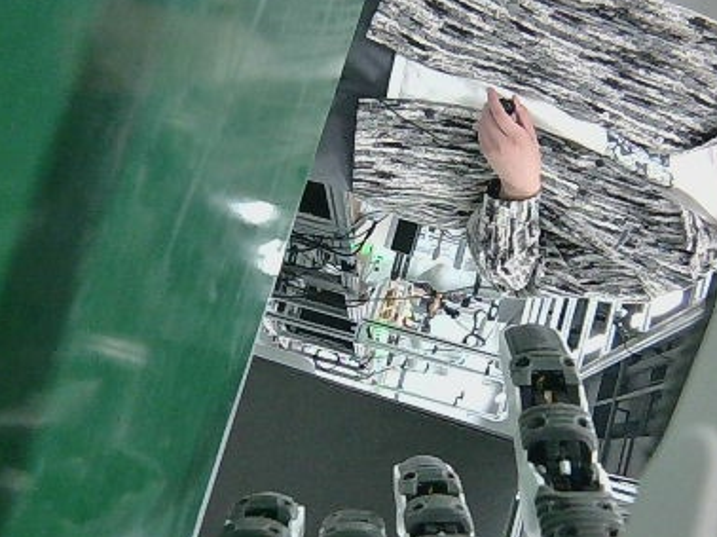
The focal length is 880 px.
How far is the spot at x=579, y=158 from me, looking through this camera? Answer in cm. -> 131.1 cm
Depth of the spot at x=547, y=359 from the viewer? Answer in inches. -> 8.1 in
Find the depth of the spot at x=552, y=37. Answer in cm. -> 131.0 cm
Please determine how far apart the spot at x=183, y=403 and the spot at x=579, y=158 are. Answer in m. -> 1.177 m
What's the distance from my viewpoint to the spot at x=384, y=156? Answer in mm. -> 1320 mm
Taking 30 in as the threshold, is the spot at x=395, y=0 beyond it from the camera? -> yes
